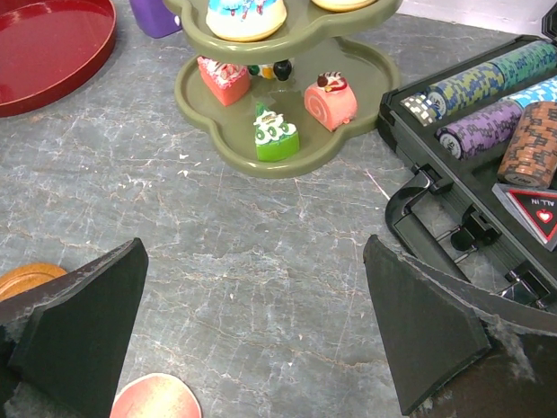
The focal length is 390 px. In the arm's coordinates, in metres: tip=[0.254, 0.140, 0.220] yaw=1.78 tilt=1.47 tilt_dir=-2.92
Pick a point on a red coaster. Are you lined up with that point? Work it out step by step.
Red coaster: at (155, 397)
Going straight down, the gripper lands at: (283, 360)
Gap right in the picture ~ -0.107 m
Gap up in the picture ~ -0.027 m
Picture right, in the arm's axes = (cos(yaw), sin(yaw)) = (cos(1.78), sin(1.78)) = (-0.208, 0.978)
Picture up, in the arm's axes = (-sin(yaw), cos(yaw)) = (-0.978, -0.208)
Move = gap right * picture right + gap up * picture up = -0.107 * (-0.208, 0.978) + (-0.027) * (-0.978, -0.208) = (0.049, -0.099) m
New position = tip + move = (0.254, 0.140) + (0.049, -0.099) = (0.303, 0.041) m
Length of the move = sqrt(0.049**2 + (-0.099)**2) = 0.110 m
Lined up (within 0.02 m)? 0.110 >= 0.02, so no
